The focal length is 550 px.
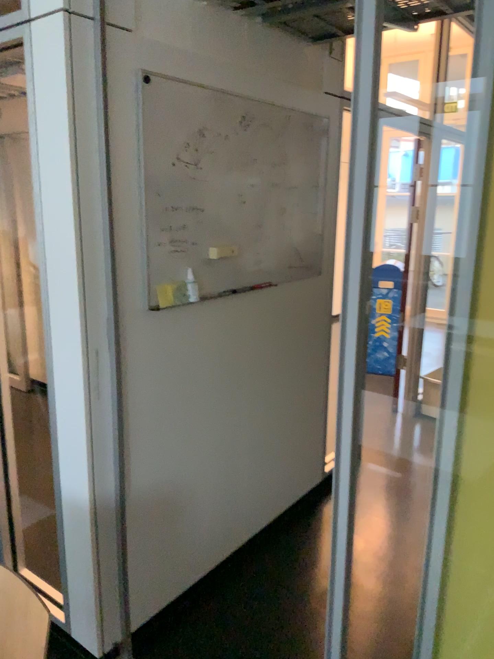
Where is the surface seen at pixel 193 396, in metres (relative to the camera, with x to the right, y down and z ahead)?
(-0.21, 0.26, 2.16)

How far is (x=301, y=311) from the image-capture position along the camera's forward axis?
2.74 m

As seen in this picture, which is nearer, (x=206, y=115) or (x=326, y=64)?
(x=206, y=115)

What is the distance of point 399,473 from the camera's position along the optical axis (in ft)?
11.3

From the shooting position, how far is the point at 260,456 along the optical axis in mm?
2623

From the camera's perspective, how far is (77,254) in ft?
5.51

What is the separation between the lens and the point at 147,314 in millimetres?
1878

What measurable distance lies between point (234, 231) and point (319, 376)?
3.70 feet

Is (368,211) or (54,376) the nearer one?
(368,211)

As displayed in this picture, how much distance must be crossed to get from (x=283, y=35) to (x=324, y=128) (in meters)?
0.48

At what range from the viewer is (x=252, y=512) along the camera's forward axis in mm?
2641

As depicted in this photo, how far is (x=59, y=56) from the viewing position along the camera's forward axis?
1547mm

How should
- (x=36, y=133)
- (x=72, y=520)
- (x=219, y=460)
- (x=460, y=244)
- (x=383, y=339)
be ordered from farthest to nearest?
1. (x=383, y=339)
2. (x=219, y=460)
3. (x=72, y=520)
4. (x=36, y=133)
5. (x=460, y=244)

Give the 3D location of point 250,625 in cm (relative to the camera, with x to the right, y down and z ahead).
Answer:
(1, 117, 219)

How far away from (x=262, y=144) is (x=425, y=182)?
7.05 ft

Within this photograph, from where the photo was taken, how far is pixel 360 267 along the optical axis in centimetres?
110

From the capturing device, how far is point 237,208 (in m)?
2.17

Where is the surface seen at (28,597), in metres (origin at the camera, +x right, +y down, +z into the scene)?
(-0.48, 0.59, 1.21)

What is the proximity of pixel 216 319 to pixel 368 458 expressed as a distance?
1.88 meters

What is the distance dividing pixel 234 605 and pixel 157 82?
2.02 m

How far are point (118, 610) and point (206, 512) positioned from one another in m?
0.52

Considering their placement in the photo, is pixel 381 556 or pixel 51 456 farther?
pixel 381 556

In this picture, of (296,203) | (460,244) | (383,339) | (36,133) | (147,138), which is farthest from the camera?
(383,339)
